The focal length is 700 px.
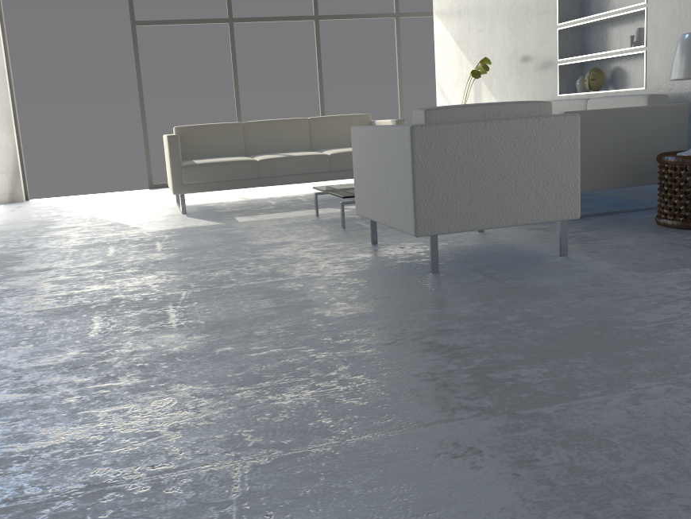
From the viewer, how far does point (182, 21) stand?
24.3 feet

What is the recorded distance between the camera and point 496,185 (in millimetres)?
2850

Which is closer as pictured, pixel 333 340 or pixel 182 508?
pixel 182 508

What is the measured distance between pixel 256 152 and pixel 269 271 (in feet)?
9.97

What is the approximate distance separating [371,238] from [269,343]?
61.6 inches

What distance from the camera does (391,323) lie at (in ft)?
7.27

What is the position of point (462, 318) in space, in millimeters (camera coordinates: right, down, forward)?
(366, 184, 2220)

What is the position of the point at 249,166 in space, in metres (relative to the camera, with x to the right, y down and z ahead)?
(-0.73, -0.71, 5.33)

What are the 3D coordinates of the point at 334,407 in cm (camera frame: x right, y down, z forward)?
(-2, 33, 160)

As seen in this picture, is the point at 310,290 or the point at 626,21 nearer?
the point at 310,290

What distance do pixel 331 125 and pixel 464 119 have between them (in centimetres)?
335

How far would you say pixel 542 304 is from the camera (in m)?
2.32

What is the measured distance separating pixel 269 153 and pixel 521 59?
2.17m

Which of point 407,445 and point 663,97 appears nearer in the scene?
point 407,445

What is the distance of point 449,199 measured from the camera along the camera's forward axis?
2.80 metres

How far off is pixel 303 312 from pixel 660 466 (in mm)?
1337

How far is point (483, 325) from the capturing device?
2.14 meters

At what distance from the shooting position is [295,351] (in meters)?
2.00

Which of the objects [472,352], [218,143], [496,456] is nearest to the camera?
[496,456]

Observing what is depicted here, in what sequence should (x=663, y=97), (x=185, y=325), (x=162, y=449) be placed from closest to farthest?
(x=162, y=449), (x=185, y=325), (x=663, y=97)

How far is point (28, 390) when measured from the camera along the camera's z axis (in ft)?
5.96

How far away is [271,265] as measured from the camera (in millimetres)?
3211

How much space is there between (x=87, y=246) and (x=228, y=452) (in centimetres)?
295
